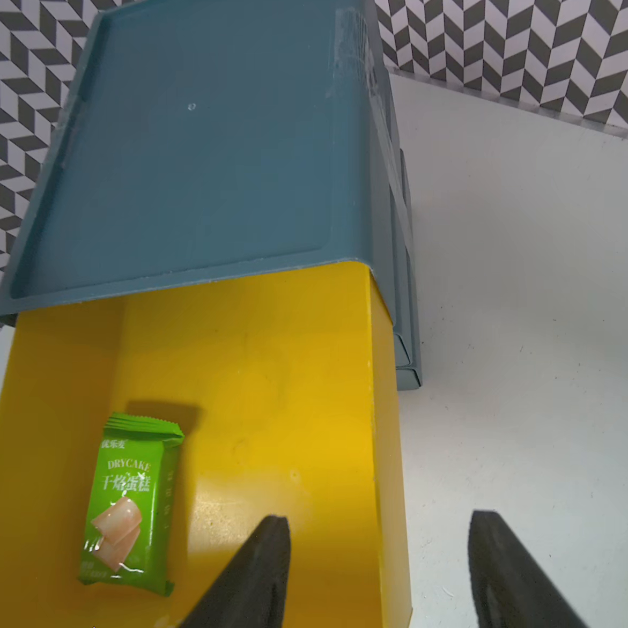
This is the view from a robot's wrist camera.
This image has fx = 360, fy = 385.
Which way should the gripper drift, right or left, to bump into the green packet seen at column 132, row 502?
left
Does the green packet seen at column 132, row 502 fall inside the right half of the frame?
no
